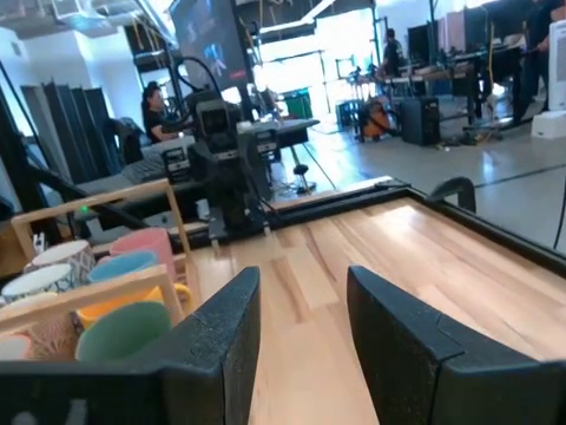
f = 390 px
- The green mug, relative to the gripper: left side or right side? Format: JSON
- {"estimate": "left"}
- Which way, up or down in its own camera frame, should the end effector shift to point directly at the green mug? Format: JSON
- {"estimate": "down"}
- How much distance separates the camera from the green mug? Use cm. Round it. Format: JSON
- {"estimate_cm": 38}
